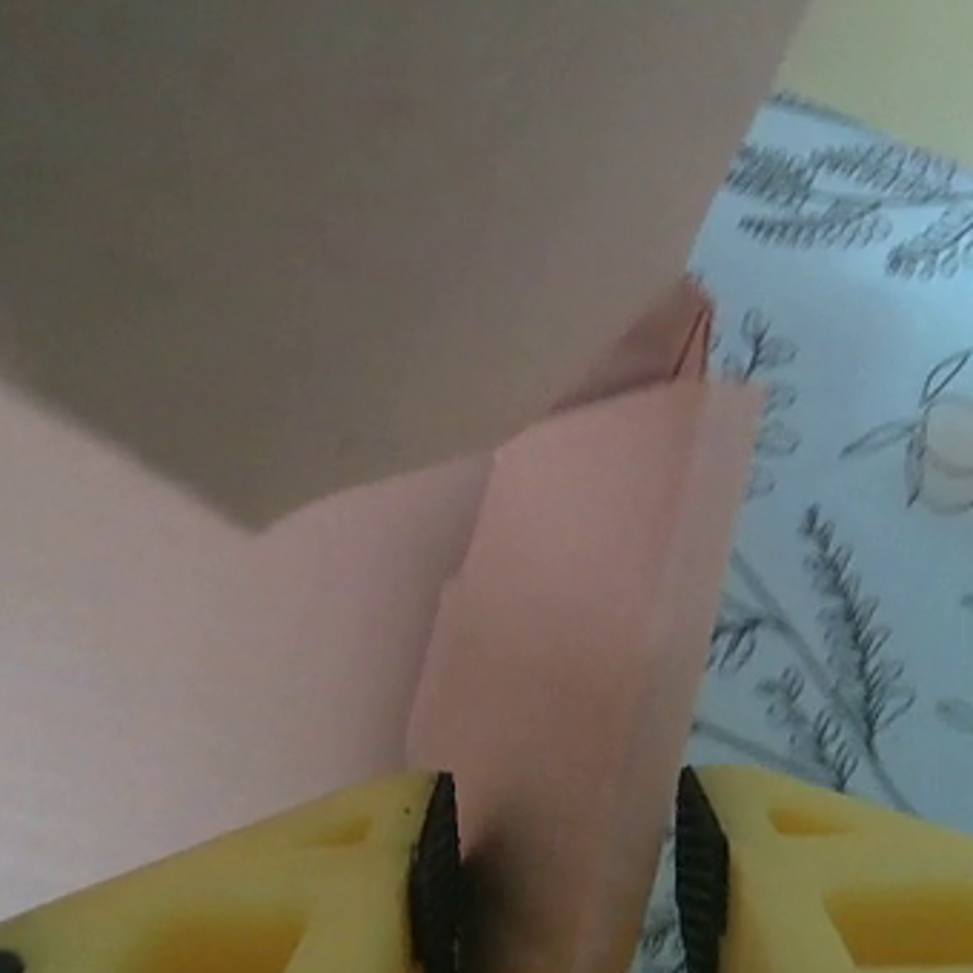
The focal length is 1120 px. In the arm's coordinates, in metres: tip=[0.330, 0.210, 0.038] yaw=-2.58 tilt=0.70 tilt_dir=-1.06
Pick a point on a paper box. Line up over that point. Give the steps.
Paper box: pixel (64, 631)
Spot straight below the gripper: (572, 800)
Offset right in the image ≈ -0.053 m
Offset up in the image ≈ 0.016 m
Image right, in the arm's axes = (cos(yaw), sin(yaw)) = (cos(-2.58), sin(-2.58)) = (-0.846, -0.533)
Image up, in the arm's axes = (-sin(yaw), cos(yaw)) = (0.533, -0.846)
Move = offset right × image right + offset up × image up = -0.053 × (-0.846, -0.533) + 0.016 × (0.533, -0.846) = (0.053, 0.015) m
New position = tip + move = (0.330, 0.210) + (0.053, 0.015) = (0.383, 0.225) m
Distance to move = √(0.053² + 0.015²) = 0.055 m
Already lined up (within 0.02 m)? 0.055 ≥ 0.02, so no
